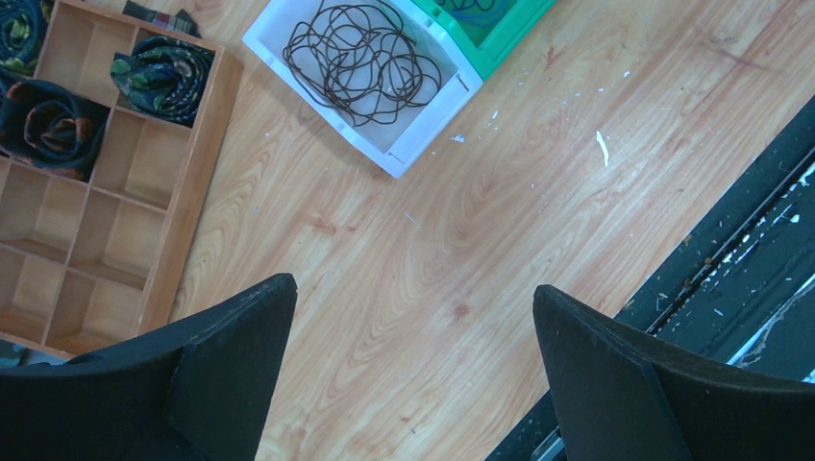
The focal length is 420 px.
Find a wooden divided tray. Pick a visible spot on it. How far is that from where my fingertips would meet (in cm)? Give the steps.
Where the fingertips would meet: pixel (412, 286), depth ≈ 14.9 cm
Wooden divided tray: pixel (94, 234), depth ≈ 43.3 cm
Forward = object depth − fingertip depth = 43.3 − 14.9 = 28.4 cm
Right of the fingertips ≈ -33.7 cm
Down from the fingertips ≈ -1.8 cm
Total distance = √(forward² + right² + down²) = √(28.4² + (-33.7)² + (-1.8)²) = 44.1 cm
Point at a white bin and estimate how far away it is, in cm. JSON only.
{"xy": [391, 144], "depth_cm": 41.6}
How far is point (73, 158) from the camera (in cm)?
39.6
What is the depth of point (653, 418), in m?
0.07
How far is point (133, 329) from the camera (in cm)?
41.2
